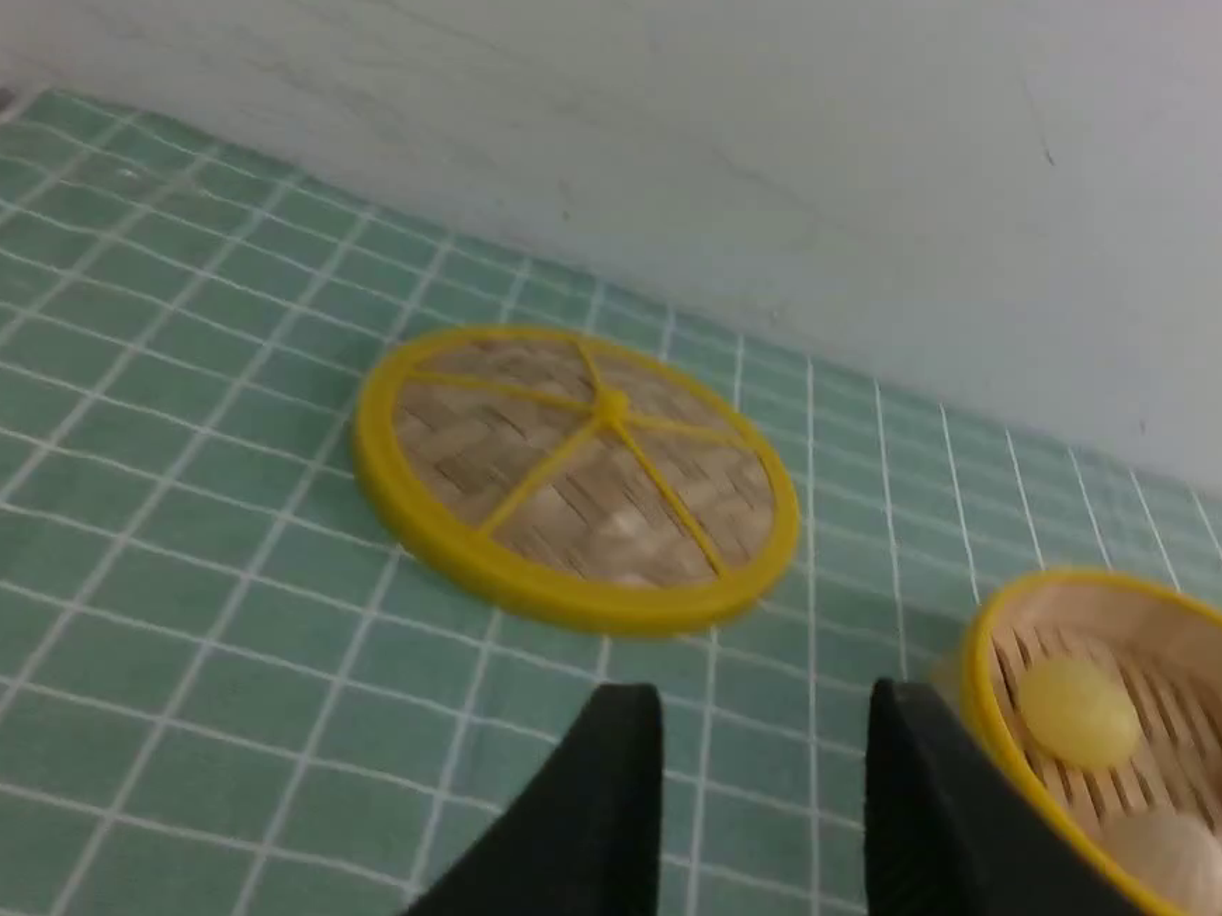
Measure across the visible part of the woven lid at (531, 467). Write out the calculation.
Physical size ≈ 20.5 cm
Opposite edges: (388, 427), (793, 540)
Size in the image = sqrt((793 - 388)^2 + (540 - 427)^2) = 420 px
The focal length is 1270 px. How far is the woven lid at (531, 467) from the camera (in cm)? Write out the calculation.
Depth = focal length * physical size / size in the image = 1270 * 20.5 / 420 = 62.0 cm
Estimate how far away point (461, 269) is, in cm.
76.9
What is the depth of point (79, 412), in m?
0.546
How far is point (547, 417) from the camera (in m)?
0.613
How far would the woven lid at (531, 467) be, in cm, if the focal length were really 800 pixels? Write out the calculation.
Depth = focal length * physical size / size in the image = 800 * 20.5 / 420 = 39.0 cm
